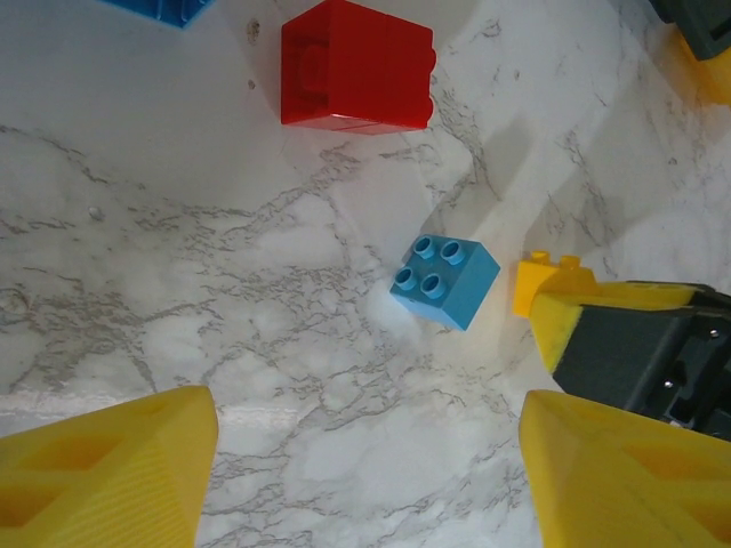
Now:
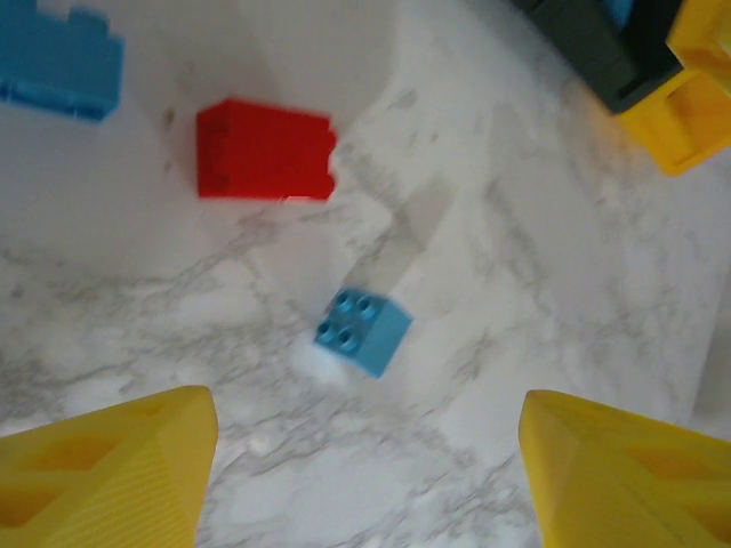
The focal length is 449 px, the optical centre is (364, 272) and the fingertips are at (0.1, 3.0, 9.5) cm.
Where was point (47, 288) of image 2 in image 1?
[127, 213]
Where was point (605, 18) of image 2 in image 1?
out of view
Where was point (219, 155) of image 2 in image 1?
[315, 70]
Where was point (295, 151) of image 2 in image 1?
[397, 67]
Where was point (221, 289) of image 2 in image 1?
[301, 227]
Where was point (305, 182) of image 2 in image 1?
[405, 105]
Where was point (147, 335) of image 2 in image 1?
[227, 272]
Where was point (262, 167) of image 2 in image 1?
[363, 82]
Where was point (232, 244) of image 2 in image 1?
[314, 178]
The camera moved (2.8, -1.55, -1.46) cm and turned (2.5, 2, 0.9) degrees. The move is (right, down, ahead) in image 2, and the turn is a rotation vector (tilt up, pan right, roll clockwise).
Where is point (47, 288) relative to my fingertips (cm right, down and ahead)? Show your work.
Match in image 1: (127, 213)
Lens distortion: small
Without the rotation = (127, 213) rotated by (-2.5, -2, -0.9) degrees = (107, 236)
Shift in x = 107 - 47 = 60 px
Pixels from centre = 107 - 364 = -257 px
Depth = (focal length * move right - pixels from centre * move ahead) / shift = (449 * 2.8 - (-257) * (-1.46)) / 60 = (1257.2 - 375.22) / 60 = 881.98 / 60 = 14.7 cm
Right of the camera ~ -10.5 cm
Down from the camera ~ 0.5 cm
Offset = (right, down, depth) - fingertips = (-10.5, 0.5, 14.7) - (0.1, 3.0, 9.5) = (-10.6, -2.5, 5.2) cm
Between the fingers? no
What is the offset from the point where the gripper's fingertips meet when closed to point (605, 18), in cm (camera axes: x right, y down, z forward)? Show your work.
Match in image 1: out of view, so can't triangulate
Depth ~ 24.5 cm
Right of the camera ~ 13.4 cm
Down from the camera ~ -14.0 cm
Offset = (right, down, depth) - fingertips = (13.4, -14.0, 24.5) - (0.1, 3.0, 9.5) = (13.3, -17.0, 15.0) cm
Between the fingers? no
